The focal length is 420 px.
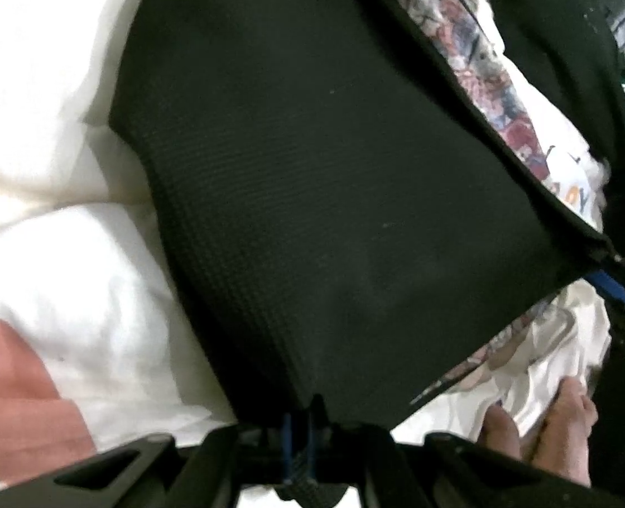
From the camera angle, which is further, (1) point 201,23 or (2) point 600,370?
(2) point 600,370

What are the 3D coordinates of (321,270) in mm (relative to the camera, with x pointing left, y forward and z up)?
(-3, 159, -6)

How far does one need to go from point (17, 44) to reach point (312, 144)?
0.143 m

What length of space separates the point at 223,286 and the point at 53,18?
148mm

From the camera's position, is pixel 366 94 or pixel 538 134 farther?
pixel 538 134

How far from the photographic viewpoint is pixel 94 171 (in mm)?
141

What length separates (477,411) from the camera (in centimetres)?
25.1

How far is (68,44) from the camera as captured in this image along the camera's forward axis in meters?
0.140

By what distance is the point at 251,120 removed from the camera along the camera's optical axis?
0.513 feet

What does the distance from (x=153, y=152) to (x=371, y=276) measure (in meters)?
0.107

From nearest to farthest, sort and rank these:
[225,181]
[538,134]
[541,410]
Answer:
1. [225,181]
2. [541,410]
3. [538,134]

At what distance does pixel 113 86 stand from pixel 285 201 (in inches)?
3.60

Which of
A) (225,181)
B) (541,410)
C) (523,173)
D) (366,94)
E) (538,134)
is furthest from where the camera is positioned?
(538,134)

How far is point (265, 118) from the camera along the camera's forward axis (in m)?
0.160

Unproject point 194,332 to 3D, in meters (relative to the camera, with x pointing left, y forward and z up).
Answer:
(0.047, 0.154, -0.030)

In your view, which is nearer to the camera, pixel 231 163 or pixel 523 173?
pixel 231 163

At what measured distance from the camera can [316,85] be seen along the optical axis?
0.182m

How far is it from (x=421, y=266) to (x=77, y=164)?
6.53 inches

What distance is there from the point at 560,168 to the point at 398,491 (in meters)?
0.396

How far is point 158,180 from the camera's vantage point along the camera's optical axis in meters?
0.136

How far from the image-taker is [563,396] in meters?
0.303

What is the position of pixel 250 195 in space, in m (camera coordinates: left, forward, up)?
(0.022, 0.148, 0.022)

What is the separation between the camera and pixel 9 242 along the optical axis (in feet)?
0.385
